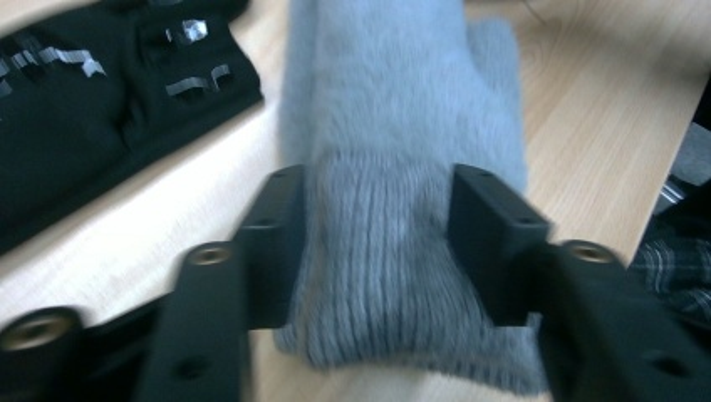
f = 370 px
distance from point (54, 42) to the ribbed cuff seen at (381, 277) (cm)? Round it. Number only. -> 18
Of the two, the ribbed cuff seen at (381, 277) and point (54, 42), which one is farther back? -> point (54, 42)
distance from point (129, 170) to point (592, 144) (cm)? Round it. Number only. -> 26
What's the z-distance of point (592, 144) from the camera (cm)? Round it. Number only. -> 23
does point (319, 302) sit further than 5 cm away from the lens
Write 1 for yes and 0 for no. -> 1
How far off is point (629, 114) from whoever took this picture (cm)? Round it. Number only. -> 25
What's the camera's distance to point (129, 170) (cm)? Round it. Number only. -> 15
If you measured from the camera, would point (146, 81) or point (664, 278) be closer? -> point (146, 81)
